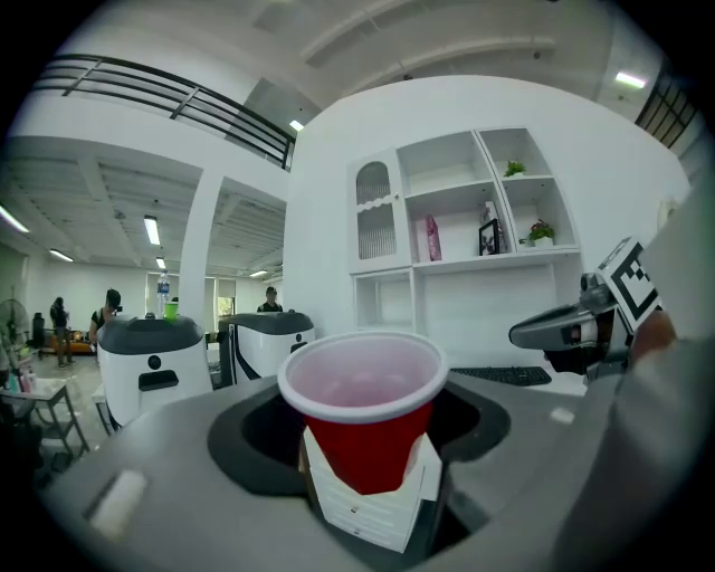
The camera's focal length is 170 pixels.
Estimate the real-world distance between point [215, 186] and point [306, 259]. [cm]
I'd say 112.2 centimetres.

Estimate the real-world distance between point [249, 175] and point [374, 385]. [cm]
I'd say 212.0 centimetres.

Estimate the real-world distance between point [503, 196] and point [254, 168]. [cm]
I'd say 214.5 centimetres.

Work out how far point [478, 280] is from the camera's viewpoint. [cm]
Maybe 74.1 centimetres.

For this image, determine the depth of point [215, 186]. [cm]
Around 110.2 centimetres.

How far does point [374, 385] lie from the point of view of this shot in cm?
Maybe 11.2 centimetres.

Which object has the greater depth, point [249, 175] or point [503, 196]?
It would be point [249, 175].

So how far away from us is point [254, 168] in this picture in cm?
About 141.6 centimetres.

